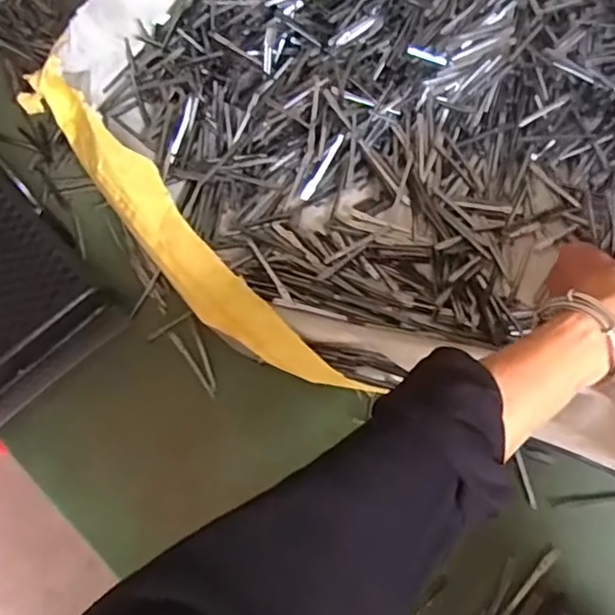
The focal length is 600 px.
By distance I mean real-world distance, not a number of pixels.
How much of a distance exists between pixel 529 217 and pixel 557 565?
27.1 cm

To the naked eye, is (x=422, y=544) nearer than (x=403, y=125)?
Yes

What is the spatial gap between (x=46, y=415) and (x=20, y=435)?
23 mm

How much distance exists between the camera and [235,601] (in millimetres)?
242

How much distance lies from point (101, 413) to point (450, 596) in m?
0.299

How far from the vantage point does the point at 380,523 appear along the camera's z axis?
263 millimetres

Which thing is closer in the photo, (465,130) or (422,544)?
(422,544)

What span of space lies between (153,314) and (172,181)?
12.7 centimetres

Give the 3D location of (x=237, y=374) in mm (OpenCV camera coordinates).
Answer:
(-53, 50, 491)

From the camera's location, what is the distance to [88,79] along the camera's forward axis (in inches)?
23.28

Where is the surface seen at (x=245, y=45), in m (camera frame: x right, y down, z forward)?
(-0.063, -0.269, 0.599)

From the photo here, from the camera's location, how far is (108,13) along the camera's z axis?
596 millimetres

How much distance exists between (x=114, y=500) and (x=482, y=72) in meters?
0.484

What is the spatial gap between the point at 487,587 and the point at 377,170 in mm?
343

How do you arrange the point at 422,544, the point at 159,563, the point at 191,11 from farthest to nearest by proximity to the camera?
the point at 191,11 > the point at 422,544 > the point at 159,563

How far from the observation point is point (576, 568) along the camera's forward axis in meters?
0.419

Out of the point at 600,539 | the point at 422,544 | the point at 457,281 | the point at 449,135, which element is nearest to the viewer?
the point at 422,544

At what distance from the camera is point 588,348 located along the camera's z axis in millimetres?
348

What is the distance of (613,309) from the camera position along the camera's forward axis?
35.4 cm

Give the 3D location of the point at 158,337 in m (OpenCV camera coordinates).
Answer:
(-0.123, 0.023, 0.524)

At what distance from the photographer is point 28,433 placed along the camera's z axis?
512 mm

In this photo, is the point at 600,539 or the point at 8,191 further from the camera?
the point at 8,191

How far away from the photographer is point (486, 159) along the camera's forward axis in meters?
0.537
